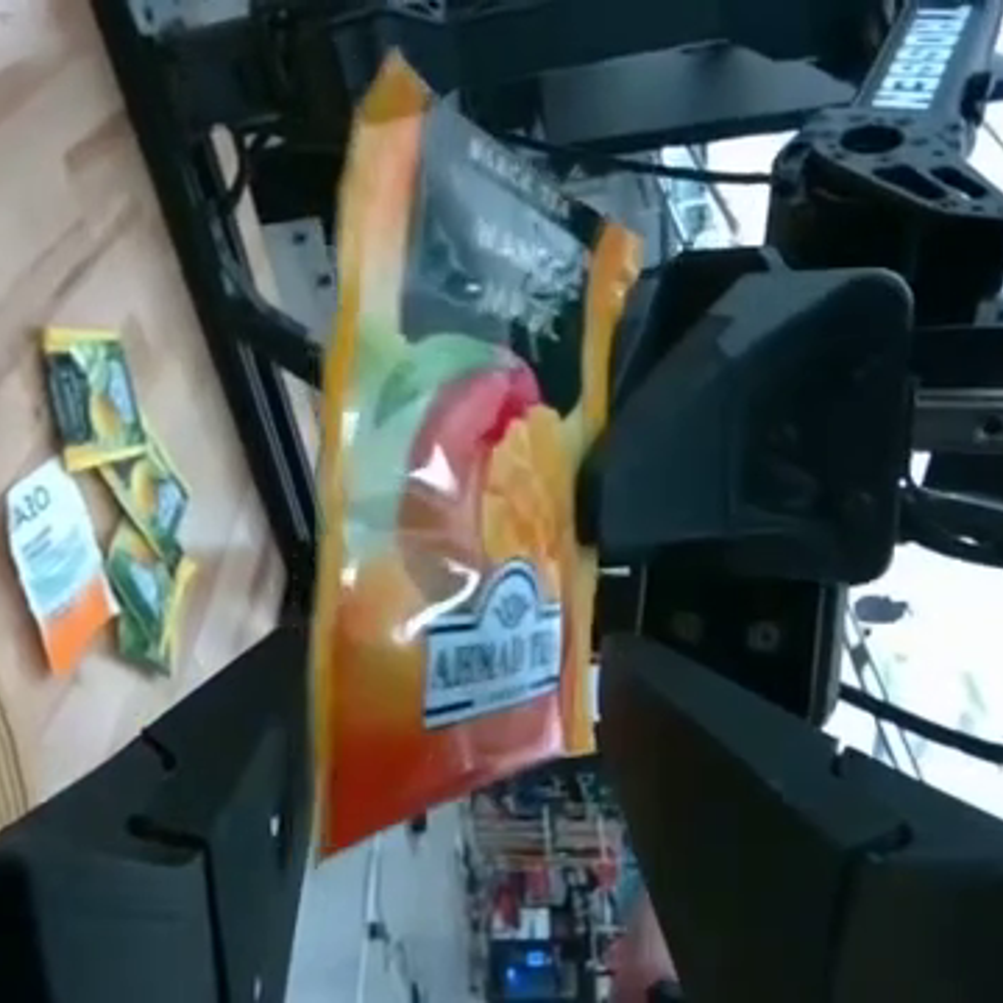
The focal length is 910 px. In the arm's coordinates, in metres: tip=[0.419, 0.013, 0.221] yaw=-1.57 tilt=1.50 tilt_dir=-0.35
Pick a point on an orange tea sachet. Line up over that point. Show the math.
Orange tea sachet: pixel (449, 488)
Spot straight below the gripper: (472, 667)
Gap right in the image ≈ -0.023 m
Gap up in the image ≈ 0.007 m
Image right, in the arm's axes = (cos(yaw), sin(yaw)) = (cos(-1.57), sin(-1.57)) = (0.001, -1.000)
Image up, in the arm's axes = (-sin(yaw), cos(yaw)) = (1.000, 0.001)
Move = gap right × image right + gap up × image up = -0.023 × (0.001, -1.000) + 0.007 × (1.000, 0.001) = (0.007, 0.023) m
New position = tip + move = (0.419, 0.013) + (0.007, 0.023) = (0.426, 0.036) m
Distance to move = √(0.007² + 0.023²) = 0.024 m
Lined up before the move (within 0.02 m)? 0.024 ≥ 0.02, so no
